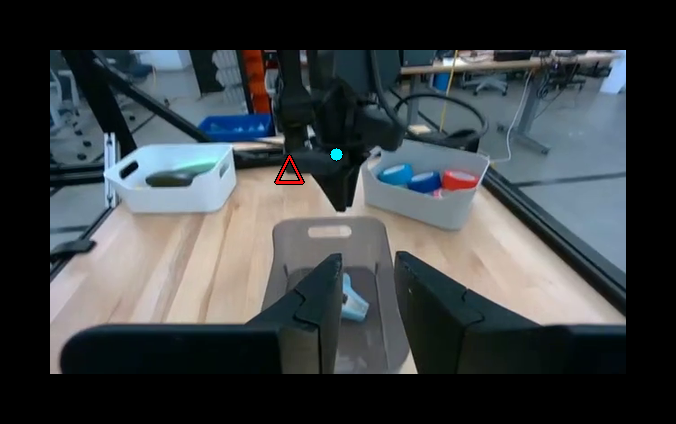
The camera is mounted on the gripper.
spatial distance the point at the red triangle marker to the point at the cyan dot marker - 2.0 inches.
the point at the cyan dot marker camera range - 12.0 inches.
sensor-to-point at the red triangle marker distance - 12.2 inches.
